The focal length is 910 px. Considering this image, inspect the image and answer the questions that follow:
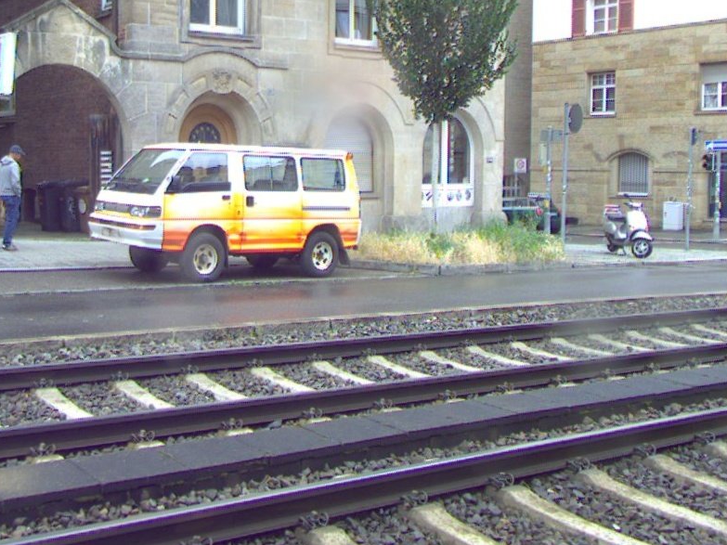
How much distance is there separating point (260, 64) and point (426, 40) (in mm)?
3914

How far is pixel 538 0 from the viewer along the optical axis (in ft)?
140

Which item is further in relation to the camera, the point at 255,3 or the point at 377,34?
the point at 255,3

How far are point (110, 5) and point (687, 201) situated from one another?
1090 inches

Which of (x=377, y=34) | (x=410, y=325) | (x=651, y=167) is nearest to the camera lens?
(x=410, y=325)

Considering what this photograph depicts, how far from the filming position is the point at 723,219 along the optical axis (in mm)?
38003

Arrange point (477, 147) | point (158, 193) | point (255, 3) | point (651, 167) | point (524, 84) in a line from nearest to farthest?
point (158, 193)
point (255, 3)
point (477, 147)
point (651, 167)
point (524, 84)

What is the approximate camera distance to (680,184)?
38877mm

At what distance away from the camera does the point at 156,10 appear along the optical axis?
17.2 m

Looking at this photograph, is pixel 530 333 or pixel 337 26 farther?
pixel 337 26

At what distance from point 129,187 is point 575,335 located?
607 centimetres

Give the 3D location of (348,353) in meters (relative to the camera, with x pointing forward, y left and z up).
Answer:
(8.51, 0.16, -0.70)

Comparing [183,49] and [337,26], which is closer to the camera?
[183,49]

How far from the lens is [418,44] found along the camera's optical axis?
17411 millimetres

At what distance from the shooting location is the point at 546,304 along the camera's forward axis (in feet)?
38.4

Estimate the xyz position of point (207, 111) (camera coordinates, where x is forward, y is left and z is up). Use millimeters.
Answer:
(18960, 3280, 3246)

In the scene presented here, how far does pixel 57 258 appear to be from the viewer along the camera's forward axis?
13460 mm

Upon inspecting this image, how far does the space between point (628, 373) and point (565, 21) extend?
3659cm

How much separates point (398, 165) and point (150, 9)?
7.43 m

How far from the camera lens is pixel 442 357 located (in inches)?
343

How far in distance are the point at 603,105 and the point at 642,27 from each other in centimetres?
343

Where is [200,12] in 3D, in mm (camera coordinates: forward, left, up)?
(18483, 3356, 5182)

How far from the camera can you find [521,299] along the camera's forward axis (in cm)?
1152
